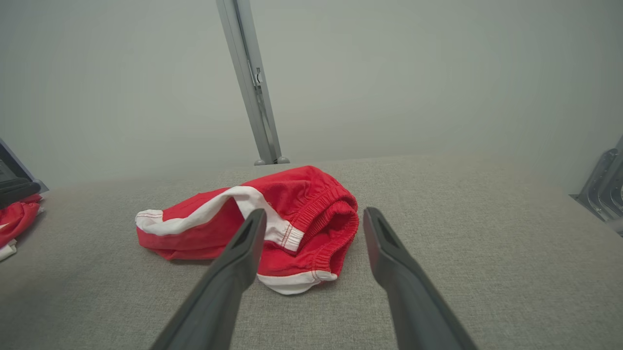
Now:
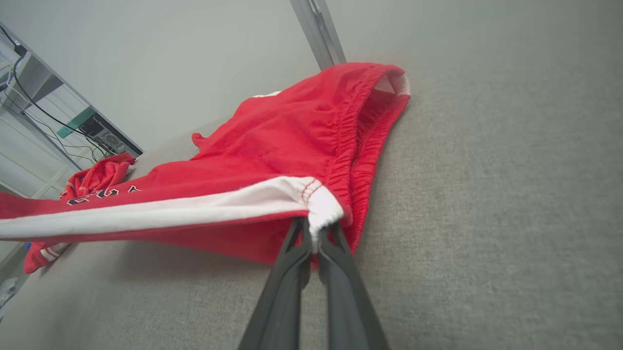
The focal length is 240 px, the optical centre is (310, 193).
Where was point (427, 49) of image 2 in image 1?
[336, 170]
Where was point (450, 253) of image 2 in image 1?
[335, 318]
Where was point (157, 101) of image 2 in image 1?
[73, 131]
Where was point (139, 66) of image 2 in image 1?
[64, 94]
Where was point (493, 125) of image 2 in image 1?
[364, 240]
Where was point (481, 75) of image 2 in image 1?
[363, 201]
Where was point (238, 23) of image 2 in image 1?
[188, 90]
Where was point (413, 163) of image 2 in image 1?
hidden
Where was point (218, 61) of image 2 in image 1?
[158, 113]
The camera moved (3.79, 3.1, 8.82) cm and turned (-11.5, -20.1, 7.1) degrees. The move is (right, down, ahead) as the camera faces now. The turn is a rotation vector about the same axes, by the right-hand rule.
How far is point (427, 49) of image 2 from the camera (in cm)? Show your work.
Match in image 1: (336, 170)
Lens distortion: small
With the camera's turn undone = (336, 170) rotated by (11.5, 20.1, -7.1) degrees = (425, 105)
Parallax in y = 105 - 49 = 56 px
Pixels from centre = 105 - 193 = -88 px
Depth = (focal length * move down - pixels from centre * move ahead) / parallax = (240 * 3.1 - (-88) * 8.82) / 56 = (744 - (-776.16)) / 56 = 1520.16 / 56 = 27.1 cm
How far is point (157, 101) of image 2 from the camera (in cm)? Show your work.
Match in image 1: (73, 131)
Lens distortion: too large to triangulate
Depth by eye ≈ 84.9 cm
